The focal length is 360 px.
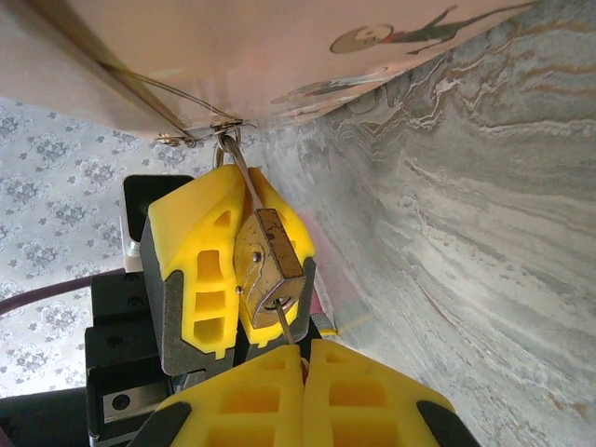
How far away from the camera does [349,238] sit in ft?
0.814

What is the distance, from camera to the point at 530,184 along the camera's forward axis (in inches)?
3.32

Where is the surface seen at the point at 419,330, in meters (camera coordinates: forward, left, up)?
(0.172, -0.057, -0.050)

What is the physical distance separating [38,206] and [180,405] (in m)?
0.715

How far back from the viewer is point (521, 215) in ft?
0.295

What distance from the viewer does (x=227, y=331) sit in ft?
0.418

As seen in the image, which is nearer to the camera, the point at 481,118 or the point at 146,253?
the point at 481,118

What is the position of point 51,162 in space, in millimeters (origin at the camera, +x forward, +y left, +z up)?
(630, 433, 108)

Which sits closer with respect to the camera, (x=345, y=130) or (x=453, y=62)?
(x=453, y=62)

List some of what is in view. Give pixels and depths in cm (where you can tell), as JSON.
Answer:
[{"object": "key", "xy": [282, 324]}, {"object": "tin", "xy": [233, 56]}, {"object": "padlock", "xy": [270, 265], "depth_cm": 10.2}]

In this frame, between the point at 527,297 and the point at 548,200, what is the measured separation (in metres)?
0.029

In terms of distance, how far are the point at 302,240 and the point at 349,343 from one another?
0.802 feet

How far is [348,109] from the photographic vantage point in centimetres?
18.6

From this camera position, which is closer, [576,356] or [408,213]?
[576,356]

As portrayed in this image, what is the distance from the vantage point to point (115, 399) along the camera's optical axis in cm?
13.7

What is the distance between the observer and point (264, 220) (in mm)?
109

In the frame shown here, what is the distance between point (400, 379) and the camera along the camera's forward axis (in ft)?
0.230

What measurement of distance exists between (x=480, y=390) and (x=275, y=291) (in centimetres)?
8.9
